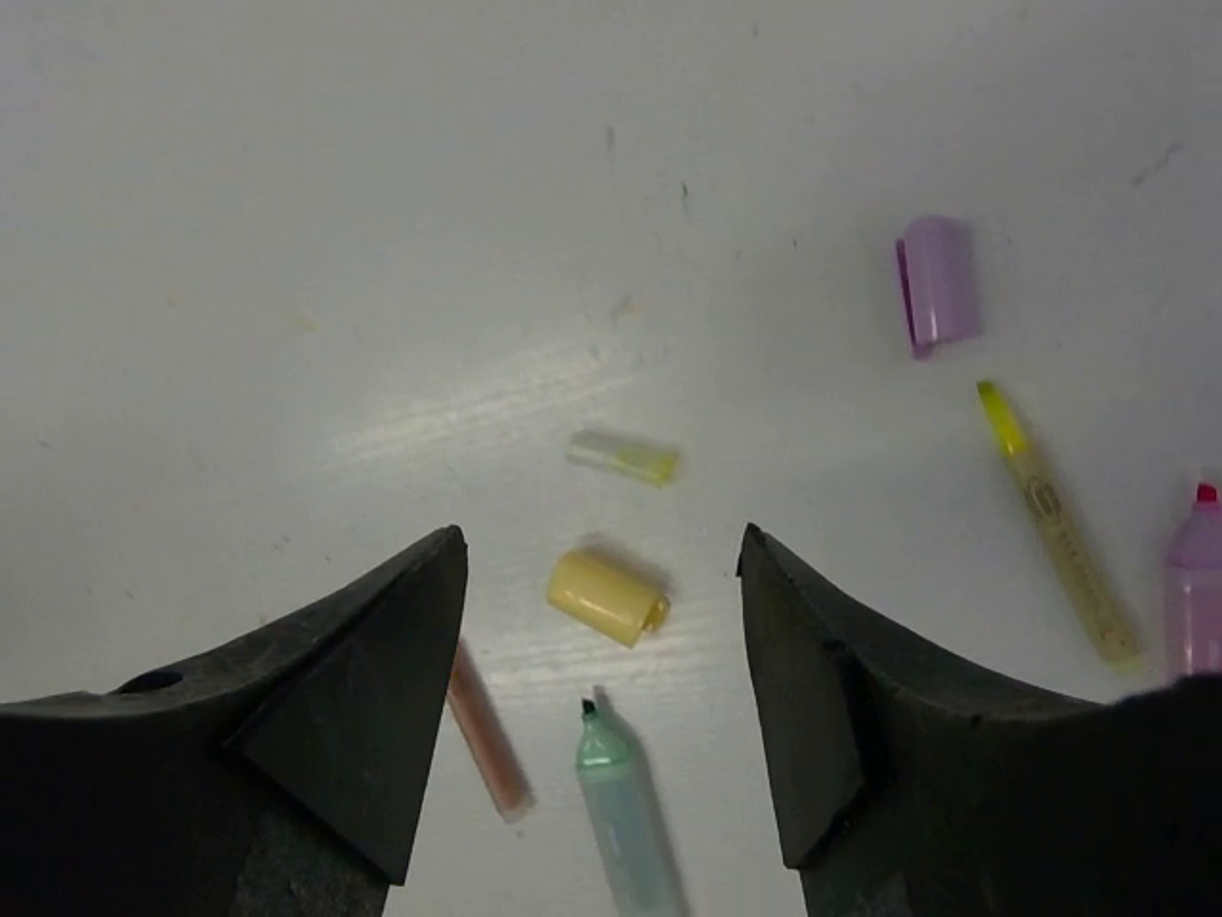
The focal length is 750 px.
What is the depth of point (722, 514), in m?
0.281
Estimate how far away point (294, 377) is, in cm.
32.6
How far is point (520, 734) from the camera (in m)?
0.313
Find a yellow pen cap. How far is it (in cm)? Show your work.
Location: (596, 593)
Edge pixels: (592, 626), (621, 570)
Size in pixels = √((621 - 592)² + (626 - 570)²) = 63 px
Physical size ≈ 2.3 cm
Distance = focal length · physical size / size in pixels = 750 · 2.3 / 63 = 27.4 cm
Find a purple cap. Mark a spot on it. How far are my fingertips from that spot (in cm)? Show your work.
Where the fingertips would meet: at (599, 547), depth ≈ 14.9 cm
Purple cap: at (936, 243), depth ≈ 24.0 cm
Forward = object depth - fingertip depth = 24.0 - 14.9 = 9.1 cm
Right of the fingertips ≈ 10.5 cm
Down from the fingertips ≈ -8.6 cm
Total distance = √(forward² + right² + down²) = √(9.1² + 10.5² + (-8.6)²) = 16.3 cm
